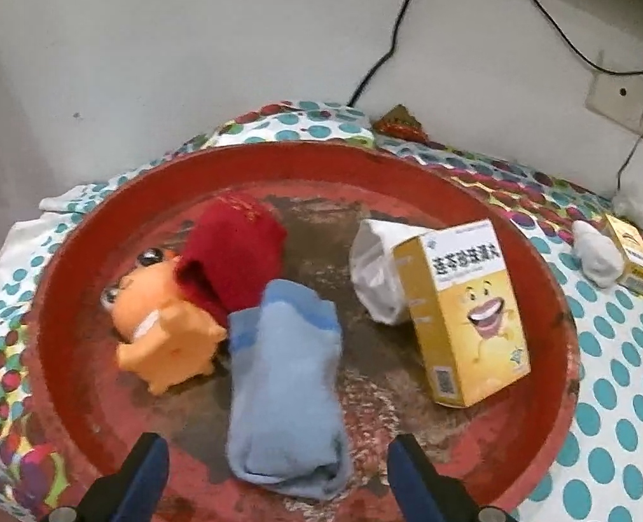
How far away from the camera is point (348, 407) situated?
0.620 ft

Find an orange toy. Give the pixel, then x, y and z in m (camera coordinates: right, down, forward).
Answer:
[163,332], at (-0.069, 0.030, 0.158)

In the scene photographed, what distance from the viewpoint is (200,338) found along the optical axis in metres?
0.171

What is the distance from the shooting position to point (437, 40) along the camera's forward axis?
0.395 meters

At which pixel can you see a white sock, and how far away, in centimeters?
(598, 255), 28.7 centimeters

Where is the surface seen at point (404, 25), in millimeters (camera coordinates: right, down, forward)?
(102, -280, 393)

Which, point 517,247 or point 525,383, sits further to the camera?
point 517,247

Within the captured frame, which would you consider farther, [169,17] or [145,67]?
[145,67]

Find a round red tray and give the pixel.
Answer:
[80, 301]

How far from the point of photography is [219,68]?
1.538 feet

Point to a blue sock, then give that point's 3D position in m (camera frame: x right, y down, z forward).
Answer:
(283, 396), at (-0.015, 0.054, 0.149)

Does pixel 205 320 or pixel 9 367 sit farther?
pixel 9 367

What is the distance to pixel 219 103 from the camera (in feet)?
1.647

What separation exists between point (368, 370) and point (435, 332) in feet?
0.155

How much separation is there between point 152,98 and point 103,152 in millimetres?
153

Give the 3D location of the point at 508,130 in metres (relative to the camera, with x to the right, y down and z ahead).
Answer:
(0.239, -0.174, 0.441)

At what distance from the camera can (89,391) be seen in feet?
0.576

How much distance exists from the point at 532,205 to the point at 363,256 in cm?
26.1

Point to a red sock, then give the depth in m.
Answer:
[233, 262], 0.186 m

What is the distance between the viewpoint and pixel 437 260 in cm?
17.9

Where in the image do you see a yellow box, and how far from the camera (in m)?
(468, 313), 0.179 m

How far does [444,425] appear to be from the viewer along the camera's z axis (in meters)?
0.185

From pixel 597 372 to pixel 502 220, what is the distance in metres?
0.133
